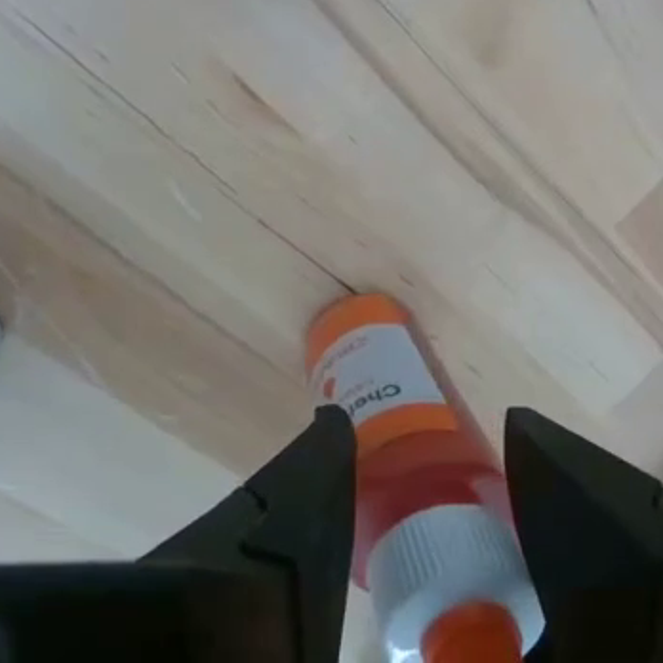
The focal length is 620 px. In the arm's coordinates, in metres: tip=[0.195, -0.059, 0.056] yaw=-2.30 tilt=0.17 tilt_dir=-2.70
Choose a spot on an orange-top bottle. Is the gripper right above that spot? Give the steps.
Orange-top bottle: at (439, 566)
Spot straight below the gripper: (427, 418)
Error right in the picture ≈ -0.005 m
Error up in the picture ≈ -0.008 m
Picture right, in the arm's axes = (cos(yaw), sin(yaw)) = (cos(-2.30), sin(-2.30)) = (-0.666, -0.746)
Picture up, in the arm's axes = (-sin(yaw), cos(yaw)) = (0.746, -0.666)
Move = error right * picture right + error up * picture up = -0.005 * (-0.666, -0.746) + (-0.008) * (0.746, -0.666) = (-0.003, 0.009) m
New position = tip + move = (0.195, -0.059) + (-0.003, 0.009) = (0.192, -0.050) m
Length of the move = sqrt((-0.003)^2 + 0.009^2) = 0.009 m
Lined up (within 0.02 m)? 0.009 < 0.02, so yes
